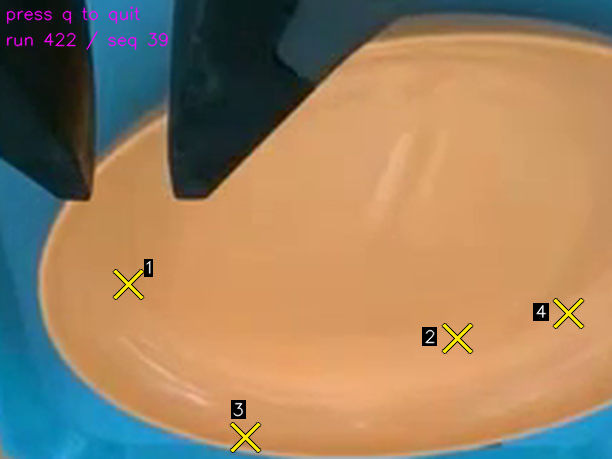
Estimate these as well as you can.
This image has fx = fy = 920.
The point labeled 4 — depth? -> 38.6 cm
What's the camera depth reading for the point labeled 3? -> 40.4 cm
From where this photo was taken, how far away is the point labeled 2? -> 40.4 cm
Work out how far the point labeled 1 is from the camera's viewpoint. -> 35.1 cm
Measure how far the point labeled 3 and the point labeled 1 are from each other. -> 9.8 cm
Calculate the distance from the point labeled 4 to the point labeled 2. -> 4.7 cm
